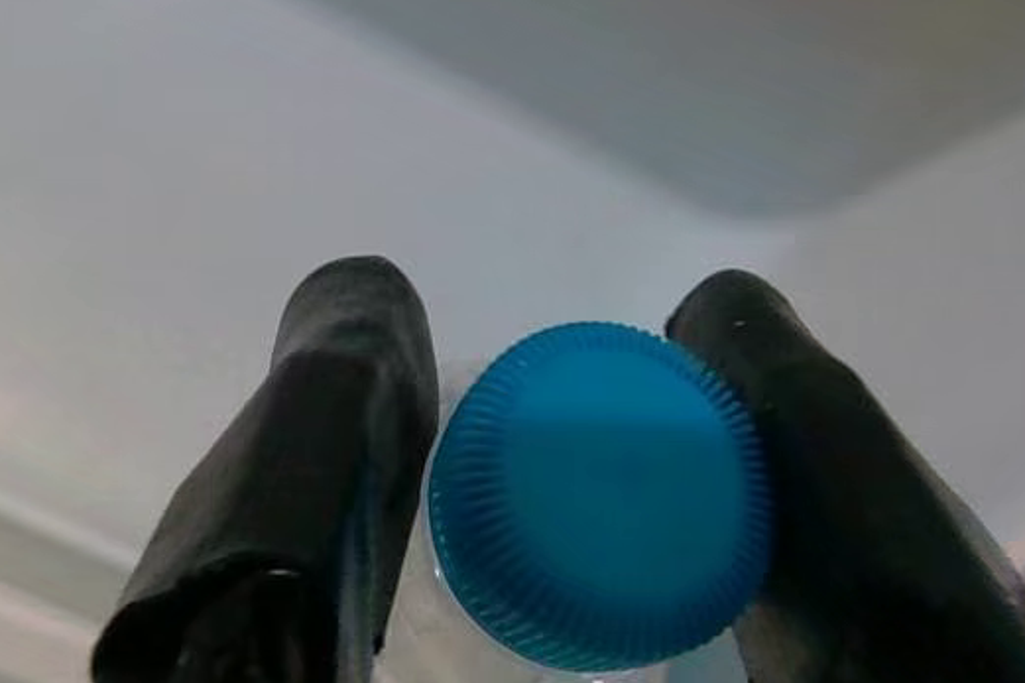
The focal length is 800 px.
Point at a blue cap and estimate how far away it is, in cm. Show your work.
Pixel: (601, 516)
Endpoints: (569, 326), (625, 666)
Size in pixels = √((625 - 569)² + (666 - 326)²) = 345 px
Actual size ≈ 3.0 cm
Depth = focal length · actual size / size in pixels = 800 · 3.0 / 345 = 7.0 cm
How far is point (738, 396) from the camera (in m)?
0.08
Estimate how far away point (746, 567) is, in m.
0.07
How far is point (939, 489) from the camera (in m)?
0.06
